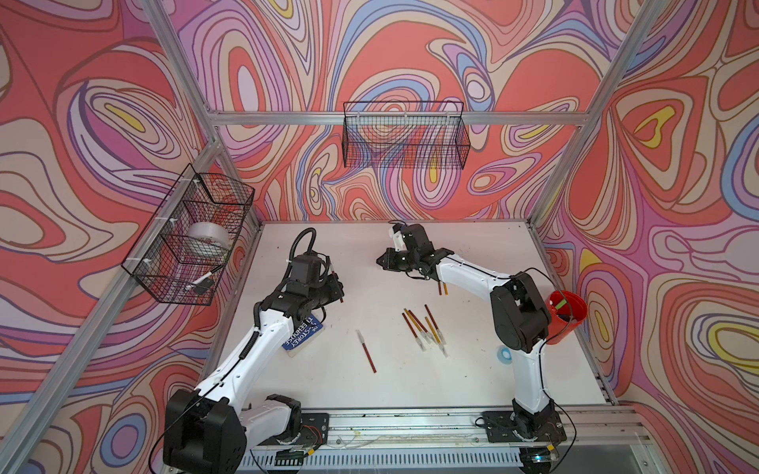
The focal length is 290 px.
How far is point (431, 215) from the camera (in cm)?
125.4
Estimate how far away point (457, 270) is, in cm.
65.8
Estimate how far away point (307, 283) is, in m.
0.63
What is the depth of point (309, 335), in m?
0.89
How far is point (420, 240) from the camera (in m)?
0.76
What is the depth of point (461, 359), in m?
0.87
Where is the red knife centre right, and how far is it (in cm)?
(441, 336), 90.6 cm
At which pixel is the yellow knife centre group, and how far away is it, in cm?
(405, 310), 96.7 cm
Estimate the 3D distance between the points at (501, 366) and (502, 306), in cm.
42.6
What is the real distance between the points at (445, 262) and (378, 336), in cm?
36.1
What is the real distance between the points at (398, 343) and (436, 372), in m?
0.14
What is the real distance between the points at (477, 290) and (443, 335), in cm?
35.8
